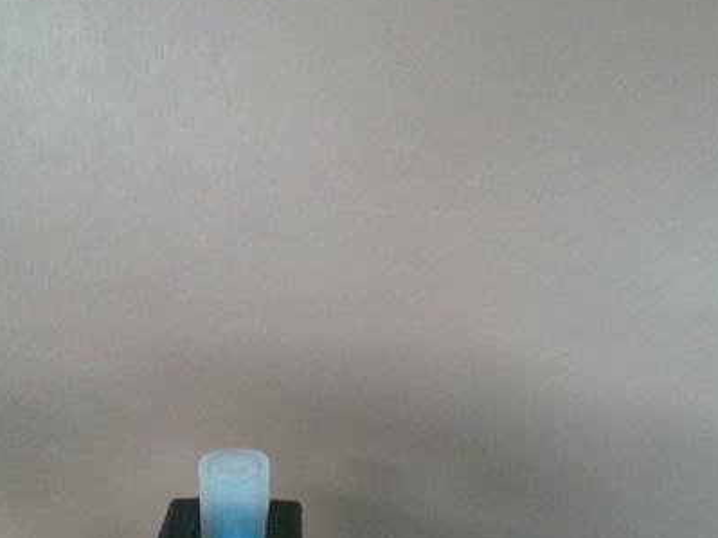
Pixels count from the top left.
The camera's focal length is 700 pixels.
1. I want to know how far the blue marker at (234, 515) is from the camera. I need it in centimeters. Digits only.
13.9
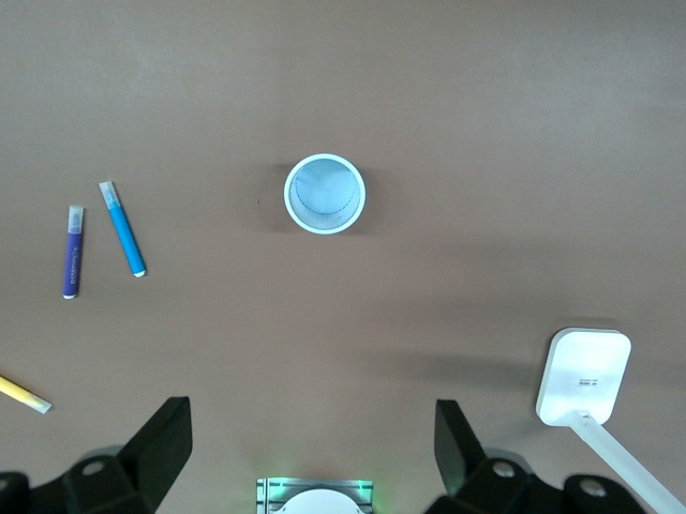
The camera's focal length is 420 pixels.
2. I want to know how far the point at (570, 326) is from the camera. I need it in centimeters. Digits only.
62.9
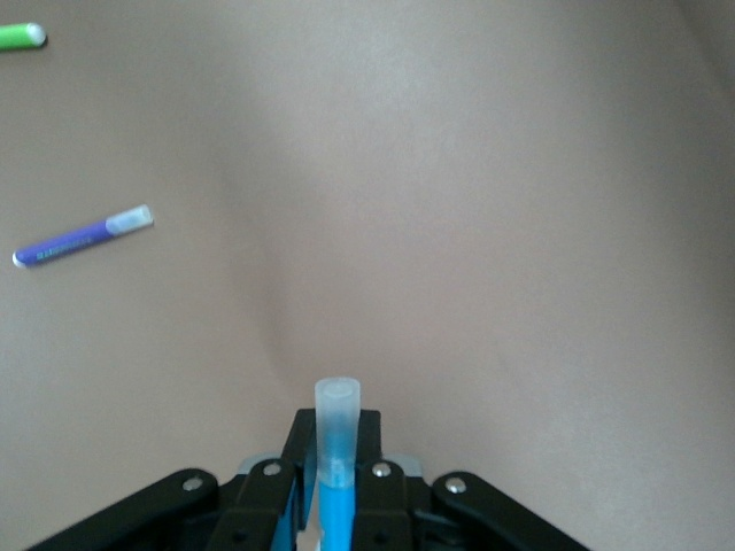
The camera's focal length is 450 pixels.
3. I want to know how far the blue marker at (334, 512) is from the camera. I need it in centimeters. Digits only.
14.5
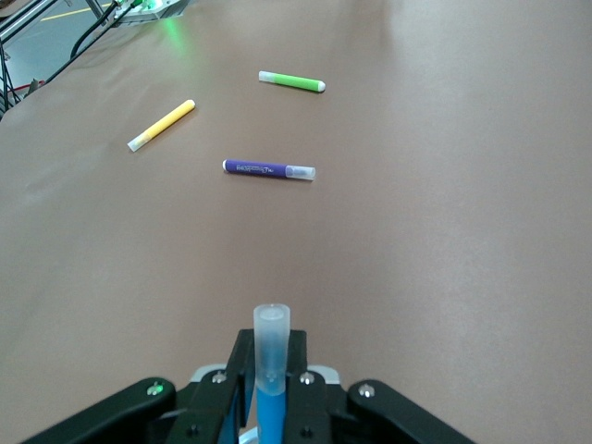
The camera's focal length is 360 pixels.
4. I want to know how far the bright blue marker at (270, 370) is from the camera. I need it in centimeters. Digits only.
14.4
